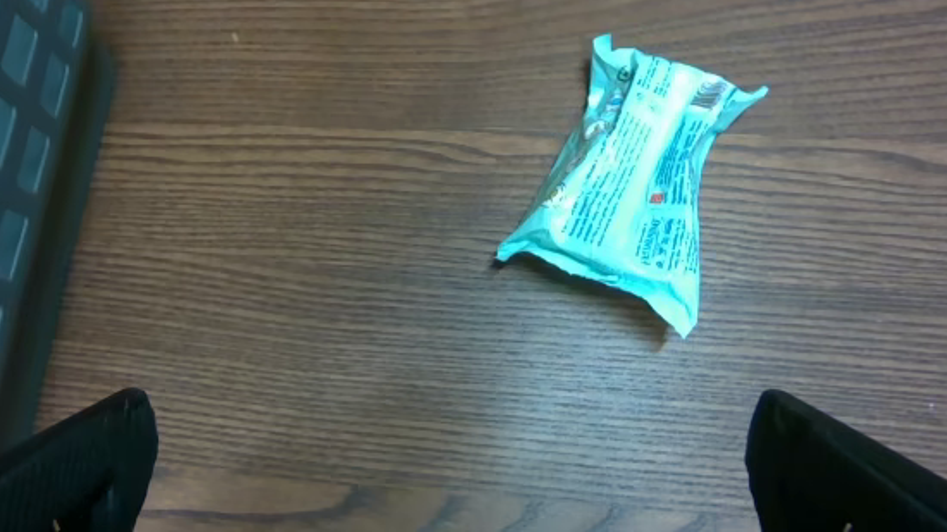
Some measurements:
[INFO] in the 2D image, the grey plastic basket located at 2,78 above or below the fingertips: Above
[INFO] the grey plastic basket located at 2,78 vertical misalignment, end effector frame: Up by 31 mm
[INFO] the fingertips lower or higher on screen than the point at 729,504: Higher
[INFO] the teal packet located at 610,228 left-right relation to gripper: Right
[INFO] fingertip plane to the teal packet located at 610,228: 126 mm
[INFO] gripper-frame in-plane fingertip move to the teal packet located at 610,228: Right by 66 mm and down by 26 mm
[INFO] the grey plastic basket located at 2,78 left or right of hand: Left
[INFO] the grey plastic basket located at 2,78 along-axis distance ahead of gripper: 136 mm
